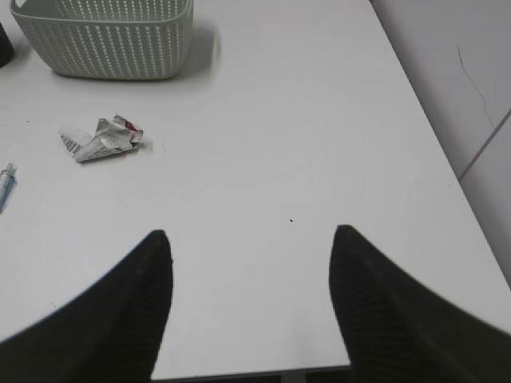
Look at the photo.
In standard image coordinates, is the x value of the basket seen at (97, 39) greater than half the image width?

no

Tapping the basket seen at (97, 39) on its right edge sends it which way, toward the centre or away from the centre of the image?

away from the centre

